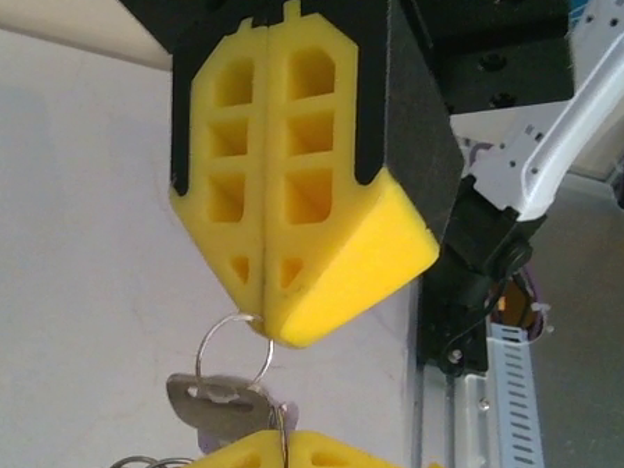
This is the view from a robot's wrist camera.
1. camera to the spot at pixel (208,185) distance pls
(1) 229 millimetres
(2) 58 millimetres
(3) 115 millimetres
(3)
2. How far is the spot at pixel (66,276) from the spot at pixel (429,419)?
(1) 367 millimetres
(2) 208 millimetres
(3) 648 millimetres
(1)
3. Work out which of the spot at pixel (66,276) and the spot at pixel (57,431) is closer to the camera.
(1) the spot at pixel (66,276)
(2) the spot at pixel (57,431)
(2)
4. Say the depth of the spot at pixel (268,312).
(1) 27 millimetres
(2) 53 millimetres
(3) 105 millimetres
(3)
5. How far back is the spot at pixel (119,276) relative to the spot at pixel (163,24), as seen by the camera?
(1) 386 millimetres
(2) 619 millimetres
(1)
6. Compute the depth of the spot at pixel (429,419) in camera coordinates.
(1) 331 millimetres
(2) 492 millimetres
(2)
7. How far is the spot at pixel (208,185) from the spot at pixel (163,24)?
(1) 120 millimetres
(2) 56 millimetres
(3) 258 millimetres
(2)
